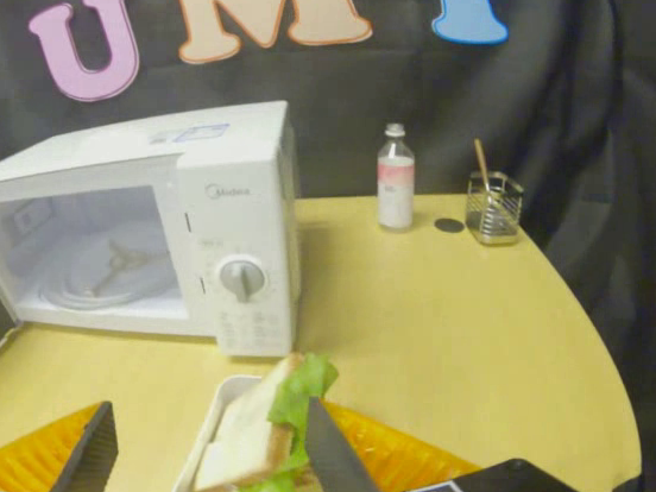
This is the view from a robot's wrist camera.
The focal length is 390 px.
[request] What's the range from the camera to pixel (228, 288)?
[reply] 13.4in or so.
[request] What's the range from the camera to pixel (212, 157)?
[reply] 11.1in or so.
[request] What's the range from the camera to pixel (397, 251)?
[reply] 23.9in or so.
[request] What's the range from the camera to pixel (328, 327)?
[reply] 17.6in or so.
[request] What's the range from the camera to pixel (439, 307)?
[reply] 18.7in or so.
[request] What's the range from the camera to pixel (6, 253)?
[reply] 15.0in or so.
